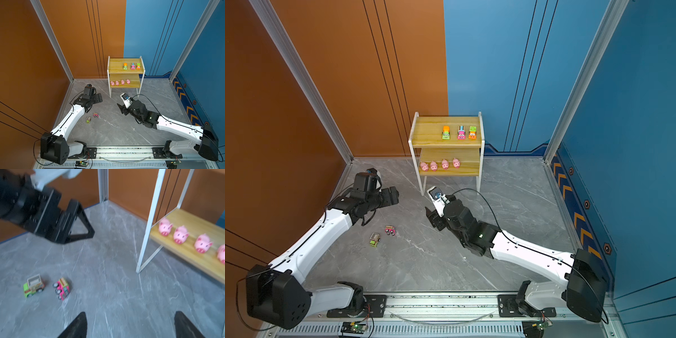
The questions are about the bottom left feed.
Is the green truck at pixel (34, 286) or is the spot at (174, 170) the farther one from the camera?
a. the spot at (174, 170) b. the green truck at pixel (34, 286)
a.
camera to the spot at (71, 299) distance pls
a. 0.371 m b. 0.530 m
a.
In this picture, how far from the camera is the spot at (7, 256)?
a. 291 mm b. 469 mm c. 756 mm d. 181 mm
b.
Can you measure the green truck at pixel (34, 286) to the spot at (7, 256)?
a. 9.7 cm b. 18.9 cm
b.
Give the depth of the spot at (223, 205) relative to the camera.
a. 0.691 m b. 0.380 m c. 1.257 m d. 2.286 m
b.
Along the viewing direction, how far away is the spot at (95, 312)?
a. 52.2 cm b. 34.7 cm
b.
